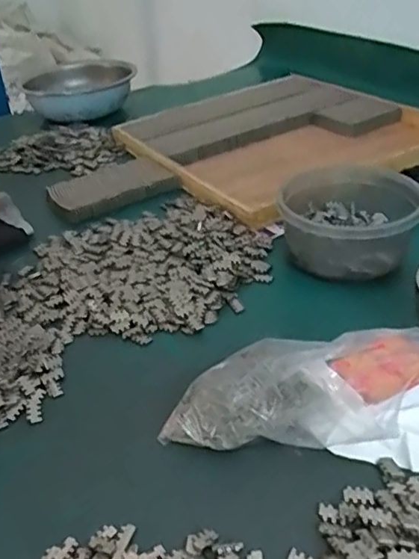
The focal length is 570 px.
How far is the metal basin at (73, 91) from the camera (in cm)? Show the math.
Opposite edges: (24, 93), (136, 71)
True size ~ 22.2 cm
Size in the image = sqrt((136 - 24)**2 + (93 - 71)**2) = 114 px
Distance from the camera = focal length * true size / size in the image = 570 * 22.2 / 114 = 111.0 cm
